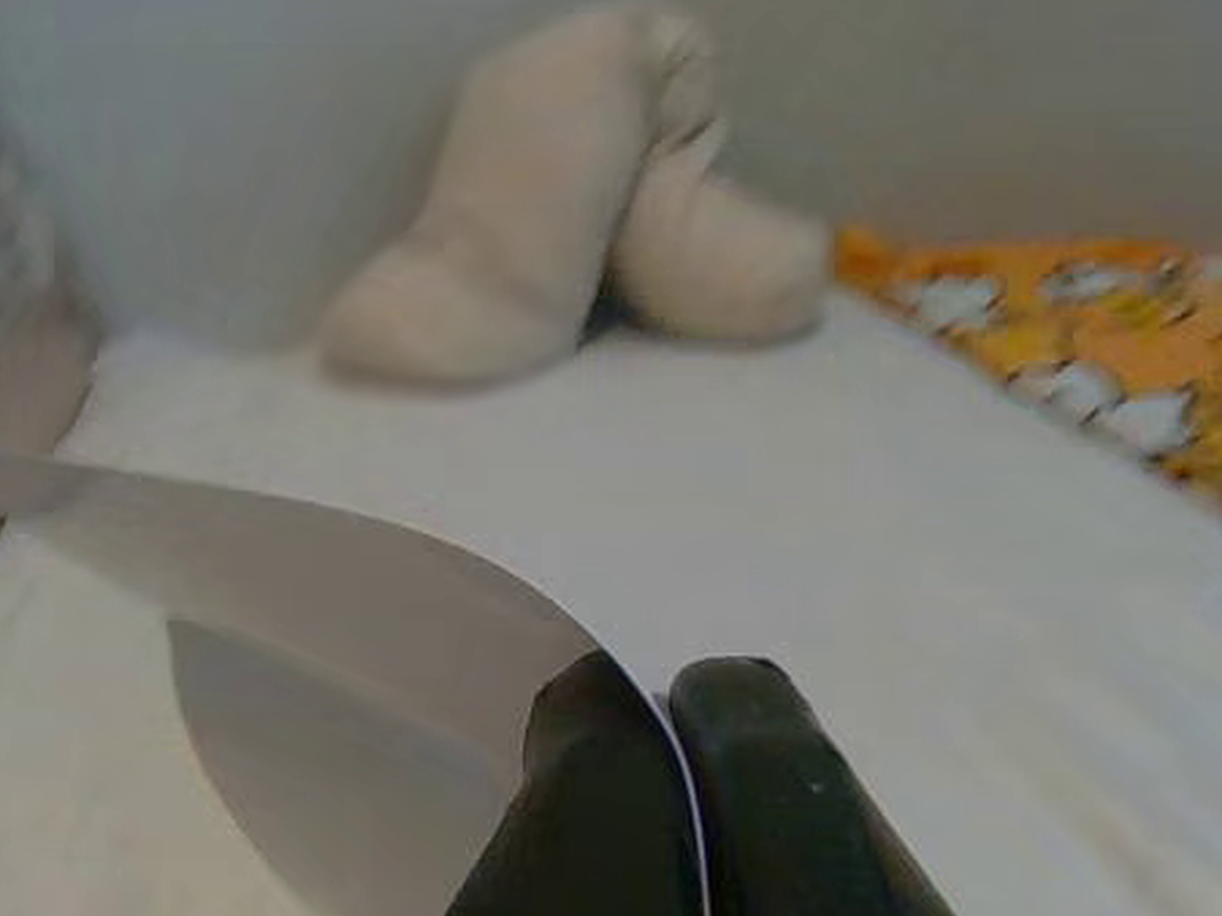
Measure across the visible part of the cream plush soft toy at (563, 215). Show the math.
Real size ~ 24.9 cm
Edges: (537, 33), (580, 328)
Apparent size = sqrt((580 - 537)**2 + (328 - 33)**2) = 298 px
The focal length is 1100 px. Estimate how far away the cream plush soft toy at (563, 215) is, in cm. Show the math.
Distance = focal length * real size / apparent size = 1100 * 24.9 / 298 = 91.9 cm
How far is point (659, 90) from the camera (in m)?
0.92
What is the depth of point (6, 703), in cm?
56.9
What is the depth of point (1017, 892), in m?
0.43
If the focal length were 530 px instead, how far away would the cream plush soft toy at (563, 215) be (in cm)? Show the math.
Distance = focal length * real size / apparent size = 530 * 24.9 / 298 = 44.3 cm
